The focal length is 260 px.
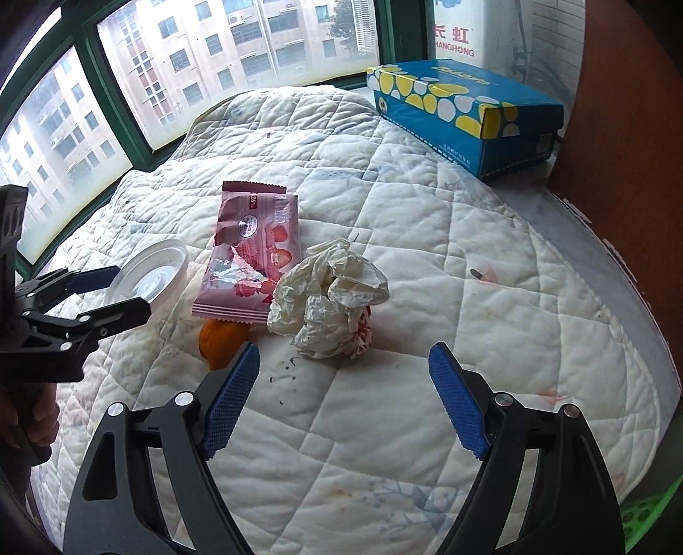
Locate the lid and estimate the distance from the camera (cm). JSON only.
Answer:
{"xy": [149, 277], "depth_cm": 17.9}

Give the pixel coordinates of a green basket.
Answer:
(649, 518)

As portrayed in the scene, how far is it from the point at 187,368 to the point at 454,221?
237 mm

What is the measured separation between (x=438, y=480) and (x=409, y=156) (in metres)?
0.284

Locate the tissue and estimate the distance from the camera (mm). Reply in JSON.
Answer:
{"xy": [331, 299], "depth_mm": 128}

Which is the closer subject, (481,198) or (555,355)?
(555,355)

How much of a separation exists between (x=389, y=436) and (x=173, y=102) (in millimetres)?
628

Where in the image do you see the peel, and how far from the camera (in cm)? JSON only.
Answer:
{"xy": [222, 339], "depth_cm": 15.0}

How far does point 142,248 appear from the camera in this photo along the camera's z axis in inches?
10.06

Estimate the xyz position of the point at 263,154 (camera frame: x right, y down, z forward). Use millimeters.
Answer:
(-108, -162, 313)

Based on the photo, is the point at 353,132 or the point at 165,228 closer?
the point at 165,228

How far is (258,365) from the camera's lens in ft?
0.357

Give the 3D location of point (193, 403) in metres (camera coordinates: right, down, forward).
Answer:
(-0.048, 0.040, 0.067)

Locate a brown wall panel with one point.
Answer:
(631, 106)

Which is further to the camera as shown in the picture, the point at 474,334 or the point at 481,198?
the point at 481,198

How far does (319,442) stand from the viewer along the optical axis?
0.126 metres

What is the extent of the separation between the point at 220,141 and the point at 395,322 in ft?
1.326

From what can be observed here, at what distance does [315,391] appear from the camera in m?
0.143

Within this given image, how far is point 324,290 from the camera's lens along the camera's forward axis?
0.136m

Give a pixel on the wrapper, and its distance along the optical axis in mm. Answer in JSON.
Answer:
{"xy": [252, 260], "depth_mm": 171}

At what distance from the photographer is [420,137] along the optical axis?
270 mm

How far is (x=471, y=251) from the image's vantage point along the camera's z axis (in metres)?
0.179

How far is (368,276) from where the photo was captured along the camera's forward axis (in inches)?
5.04
